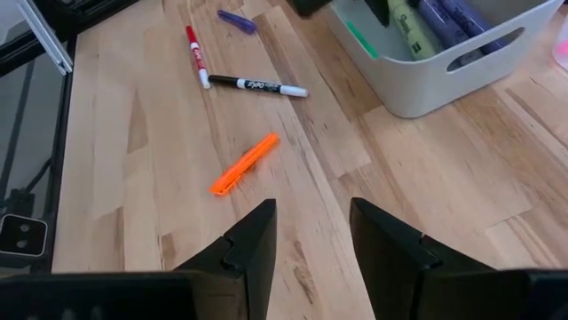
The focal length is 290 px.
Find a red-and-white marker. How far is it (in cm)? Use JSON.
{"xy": [204, 76], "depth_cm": 37.0}
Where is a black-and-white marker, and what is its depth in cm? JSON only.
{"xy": [243, 84], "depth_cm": 34.1}
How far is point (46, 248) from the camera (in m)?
0.32
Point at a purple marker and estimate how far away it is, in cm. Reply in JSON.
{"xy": [474, 25], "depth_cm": 26.8}
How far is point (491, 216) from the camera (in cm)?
21.3
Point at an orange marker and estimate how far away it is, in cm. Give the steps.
Position in the image: (229, 178)
Edge pixels: (214, 193), (274, 133)
Span in pixels = √((274 - 214)² + (193 - 133)²) = 85 px
Actual span ≈ 8.5 cm
Distance from the camera = focal length · actual span / span in pixels = 290 · 8.5 / 85 = 29.0 cm
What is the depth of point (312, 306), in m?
0.22
